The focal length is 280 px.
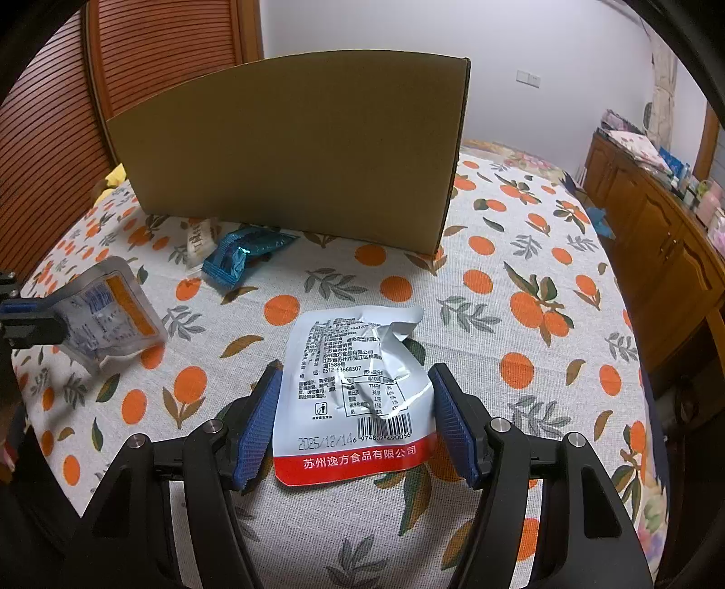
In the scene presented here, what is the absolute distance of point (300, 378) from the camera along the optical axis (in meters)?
0.108

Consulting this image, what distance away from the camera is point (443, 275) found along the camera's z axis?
0.537ft

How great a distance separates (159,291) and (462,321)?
0.197 meters

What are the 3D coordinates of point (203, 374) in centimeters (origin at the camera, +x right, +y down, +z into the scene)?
(-7.8, 3.8, 12.4)

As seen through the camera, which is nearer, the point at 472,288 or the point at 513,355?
the point at 513,355

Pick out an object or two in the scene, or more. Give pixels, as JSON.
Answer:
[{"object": "slatted wooden panel", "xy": [150, 55]}, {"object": "wooden cabinet", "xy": [653, 236]}, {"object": "red bottom band", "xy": [355, 460]}]

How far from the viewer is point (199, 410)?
11.1cm

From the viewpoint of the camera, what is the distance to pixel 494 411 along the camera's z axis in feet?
0.358

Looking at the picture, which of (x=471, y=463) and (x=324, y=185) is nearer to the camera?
(x=471, y=463)

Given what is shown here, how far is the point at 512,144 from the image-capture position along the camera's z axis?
155.2 cm

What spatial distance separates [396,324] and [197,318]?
4.48 inches

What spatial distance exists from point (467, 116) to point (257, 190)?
2.004 metres

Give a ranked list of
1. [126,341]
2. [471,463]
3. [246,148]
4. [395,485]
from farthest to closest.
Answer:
[246,148] > [126,341] > [395,485] > [471,463]

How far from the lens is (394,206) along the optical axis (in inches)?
6.03

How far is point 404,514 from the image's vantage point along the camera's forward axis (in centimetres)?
8.4

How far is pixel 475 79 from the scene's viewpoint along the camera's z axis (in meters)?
1.286

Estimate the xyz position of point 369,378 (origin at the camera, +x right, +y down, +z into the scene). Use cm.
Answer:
(0.6, 3.0, 10.3)

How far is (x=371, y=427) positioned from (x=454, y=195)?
0.694 ft
